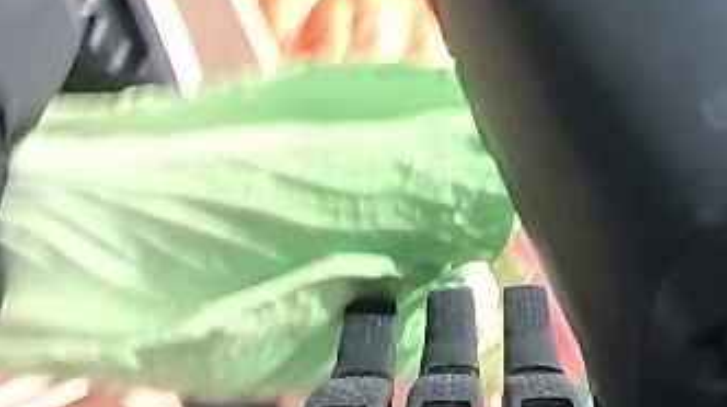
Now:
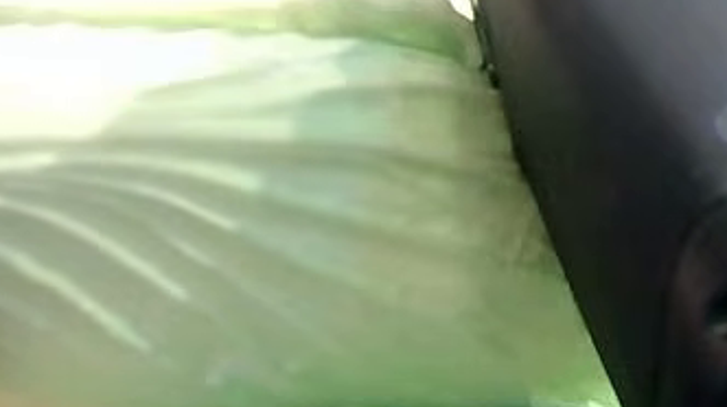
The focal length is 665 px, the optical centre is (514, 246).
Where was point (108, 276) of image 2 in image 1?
[272, 221]
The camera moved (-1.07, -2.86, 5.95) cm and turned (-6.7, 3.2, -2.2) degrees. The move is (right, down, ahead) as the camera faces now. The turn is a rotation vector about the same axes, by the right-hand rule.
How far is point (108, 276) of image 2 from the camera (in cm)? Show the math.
Match in image 1: (272, 221)
Lens distortion: small
Corrected for the turn = (272, 221) rotated by (6.7, -3.2, 2.2) degrees = (228, 131)
Shift in y = 131 - 276 = -145 px
Pixels from centre = 131 - 246 = -115 px
Depth = (focal length * move down - pixels from centre * move ahead) / shift = (665 * (-2.86) - (-115) * 5.95) / (-145) = (-1901.9 - (-684.25)) / (-145) = -1217.65 / (-145) = 8.4 cm
